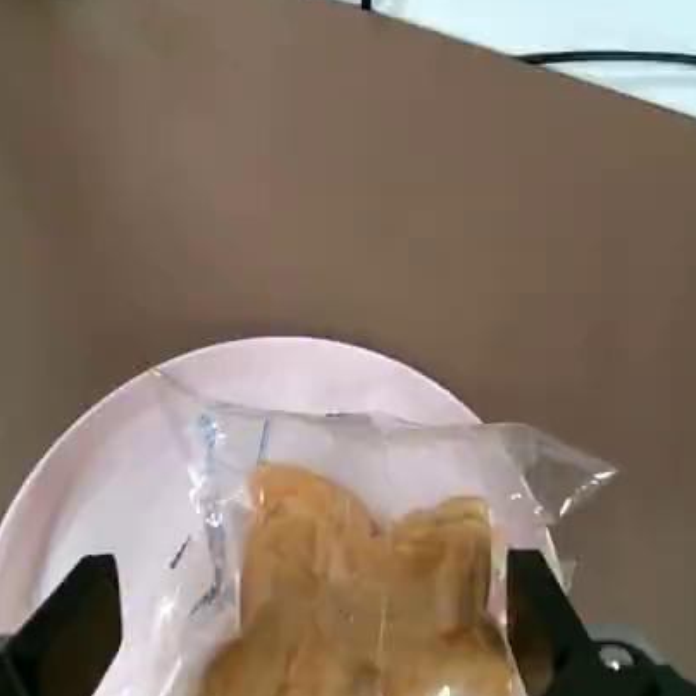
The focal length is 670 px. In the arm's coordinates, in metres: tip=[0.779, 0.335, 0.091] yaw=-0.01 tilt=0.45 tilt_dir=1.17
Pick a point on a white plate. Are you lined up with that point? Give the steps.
White plate: at (105, 491)
Going straight down, the gripper lands at: (304, 552)
Offset right in the image: about -0.063 m
Offset up in the image: about 0.018 m
Image right, in the arm's axes = (cos(yaw), sin(yaw)) = (cos(-0.01), sin(-0.01)) = (1.000, -0.010)
Image up, in the arm's axes = (-sin(yaw), cos(yaw)) = (0.010, 1.000)
Move = offset right * image right + offset up * image up = -0.063 * (1.000, -0.010) + 0.018 * (0.010, 1.000) = (-0.063, 0.019) m
Target = tip + move = (0.779, 0.335) + (-0.063, 0.019) = (0.716, 0.354) m
Length of the move = sqrt((-0.063)^2 + 0.019^2) = 0.066 m
Lined up (within 0.02 m)? 0.066 >= 0.02, so no
